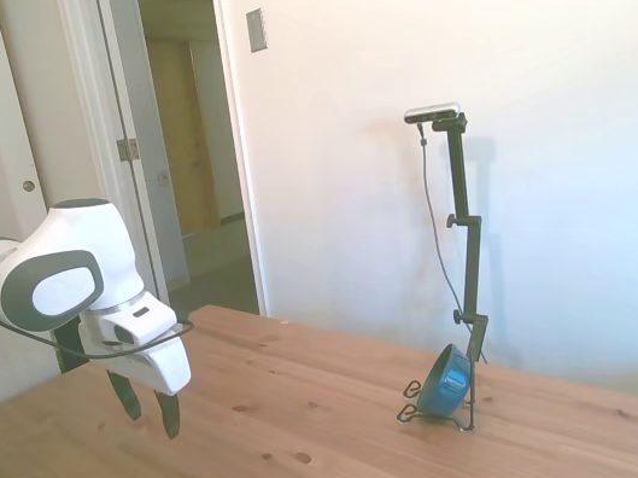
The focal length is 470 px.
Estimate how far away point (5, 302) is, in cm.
50.2
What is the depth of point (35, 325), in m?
0.517
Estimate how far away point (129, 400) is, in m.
0.718
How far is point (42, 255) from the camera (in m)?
0.521
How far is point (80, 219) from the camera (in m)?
0.557
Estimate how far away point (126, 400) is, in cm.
71.3
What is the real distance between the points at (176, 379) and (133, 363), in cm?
7.5
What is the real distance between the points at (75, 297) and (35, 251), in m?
0.066
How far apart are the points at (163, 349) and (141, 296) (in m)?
0.079
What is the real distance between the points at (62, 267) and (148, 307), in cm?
13.2
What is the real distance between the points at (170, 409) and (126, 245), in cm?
23.9
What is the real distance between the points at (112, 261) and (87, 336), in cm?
17.1
